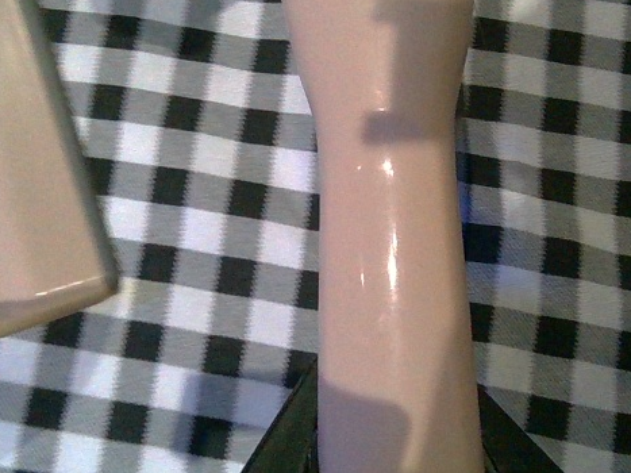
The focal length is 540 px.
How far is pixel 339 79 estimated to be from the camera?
0.292ft

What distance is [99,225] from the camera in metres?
0.14

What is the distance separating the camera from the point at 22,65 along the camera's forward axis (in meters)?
0.15

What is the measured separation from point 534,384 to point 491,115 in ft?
0.24

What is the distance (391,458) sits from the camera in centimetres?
7.0

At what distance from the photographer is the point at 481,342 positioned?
0.446 feet

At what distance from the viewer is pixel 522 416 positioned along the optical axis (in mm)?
133

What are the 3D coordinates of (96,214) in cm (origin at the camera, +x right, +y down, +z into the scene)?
(-5.7, -0.6, 14.3)

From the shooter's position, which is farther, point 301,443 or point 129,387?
point 129,387

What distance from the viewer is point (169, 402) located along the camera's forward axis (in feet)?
0.44

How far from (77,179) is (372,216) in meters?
0.10

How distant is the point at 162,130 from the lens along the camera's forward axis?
0.479 ft

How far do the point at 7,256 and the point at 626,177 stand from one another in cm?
16.5

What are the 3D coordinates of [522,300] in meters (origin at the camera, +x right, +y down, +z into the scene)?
(0.054, 0.017, 0.137)

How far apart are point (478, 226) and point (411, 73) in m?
0.07

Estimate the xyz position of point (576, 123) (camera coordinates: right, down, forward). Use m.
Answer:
(0.071, -0.031, 0.145)

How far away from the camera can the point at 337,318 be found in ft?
0.26

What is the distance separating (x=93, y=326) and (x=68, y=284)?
0.041 feet

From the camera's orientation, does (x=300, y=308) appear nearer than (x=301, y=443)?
No

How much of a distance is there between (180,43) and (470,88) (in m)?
0.08

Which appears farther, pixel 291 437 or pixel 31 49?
pixel 31 49
